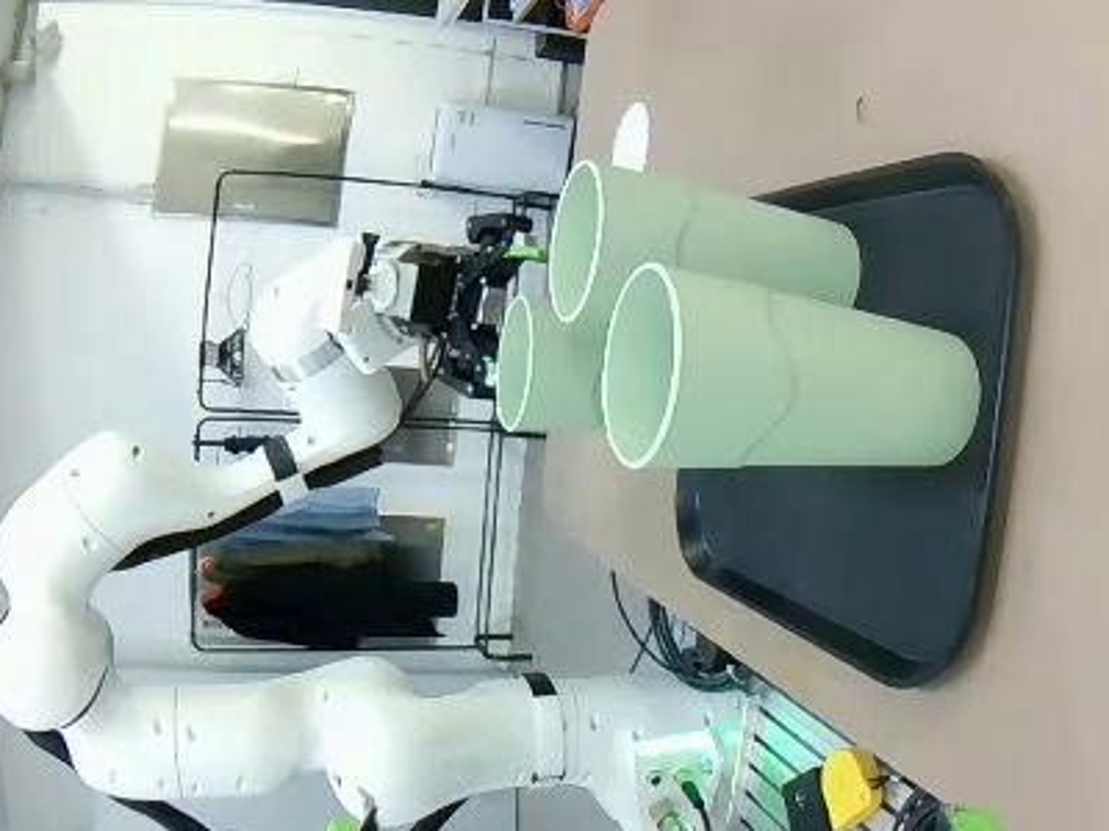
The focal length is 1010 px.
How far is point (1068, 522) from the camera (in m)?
0.39
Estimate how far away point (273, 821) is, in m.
4.22
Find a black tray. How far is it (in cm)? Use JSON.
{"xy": [860, 558], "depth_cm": 53.7}
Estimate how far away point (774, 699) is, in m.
0.91
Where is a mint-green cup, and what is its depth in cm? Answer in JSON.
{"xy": [730, 372], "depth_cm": 38.6}
